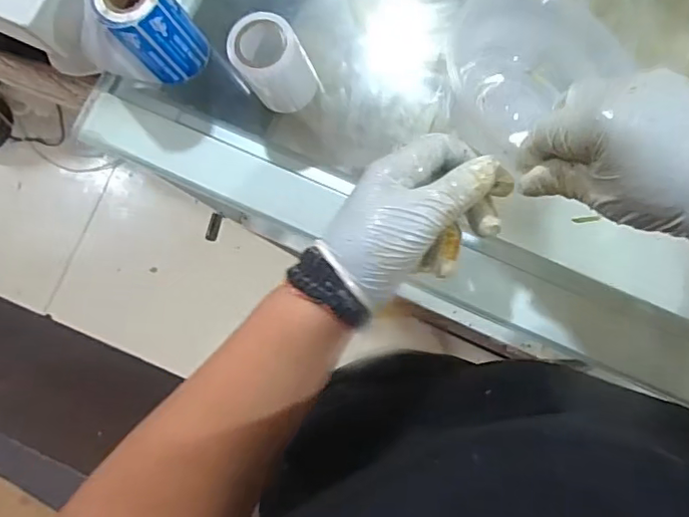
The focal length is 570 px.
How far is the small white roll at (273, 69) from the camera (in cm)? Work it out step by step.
Edges: (241, 17), (300, 111)
Physical size ≈ 8.1 cm
Size in the image = √((300 - 241)² + (111 - 17)²) = 111 px
Depth = focal length × physical size / size in the image = 570 × 8.1 / 111 = 41.6 cm
